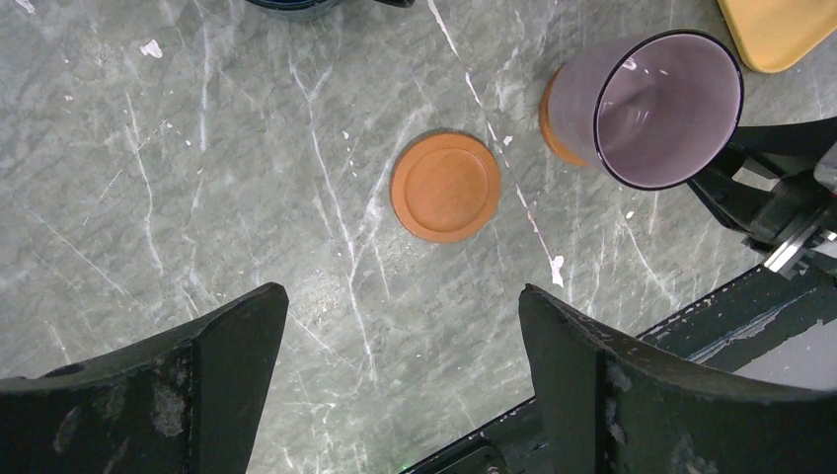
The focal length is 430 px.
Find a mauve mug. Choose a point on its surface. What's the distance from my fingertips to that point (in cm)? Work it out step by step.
Where the fingertips would meet: at (399, 289), depth ≈ 14.9 cm
Mauve mug: at (646, 94), depth ≈ 31.8 cm
Forward = object depth − fingertip depth = 31.8 − 14.9 = 16.9 cm
Right of the fingertips ≈ 17.9 cm
Down from the fingertips ≈ -12.7 cm
Straight-line distance = √(forward² + right² + down²) = √(16.9² + 17.9² + (-12.7)²) = 27.7 cm
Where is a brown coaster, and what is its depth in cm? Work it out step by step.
Position in the image: (445, 175)
Opposite edges: (446, 132), (446, 242)
Apparent size = 242 − 132 = 110 px
Real size ≈ 8.9 cm
Depth = focal length × real size / apparent size = 430 × 8.9 / 110 = 34.8 cm
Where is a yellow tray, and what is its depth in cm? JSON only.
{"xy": [777, 27], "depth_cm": 35.1}
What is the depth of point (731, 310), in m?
0.453
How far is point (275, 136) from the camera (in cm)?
31.0
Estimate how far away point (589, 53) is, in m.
0.289
